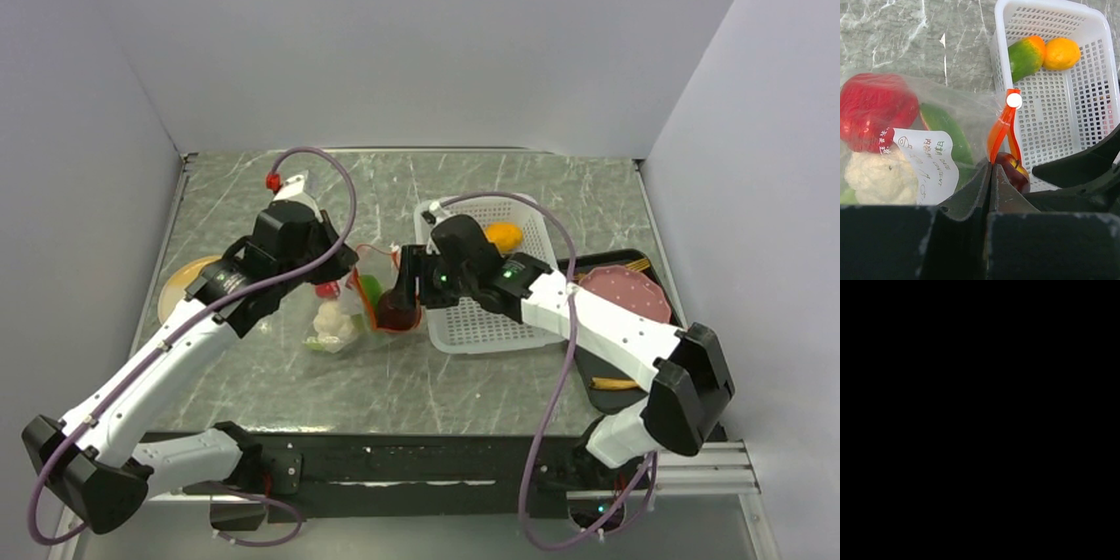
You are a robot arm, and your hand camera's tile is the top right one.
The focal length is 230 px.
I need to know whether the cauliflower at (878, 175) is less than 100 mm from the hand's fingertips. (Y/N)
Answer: N
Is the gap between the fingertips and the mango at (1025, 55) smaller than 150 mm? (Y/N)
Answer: N
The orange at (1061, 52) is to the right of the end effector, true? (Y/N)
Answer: Y
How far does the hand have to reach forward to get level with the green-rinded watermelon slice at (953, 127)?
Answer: Roughly 116 mm
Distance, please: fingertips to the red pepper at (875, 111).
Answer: Roughly 179 mm
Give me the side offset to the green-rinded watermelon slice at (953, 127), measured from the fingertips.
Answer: 57 mm to the left
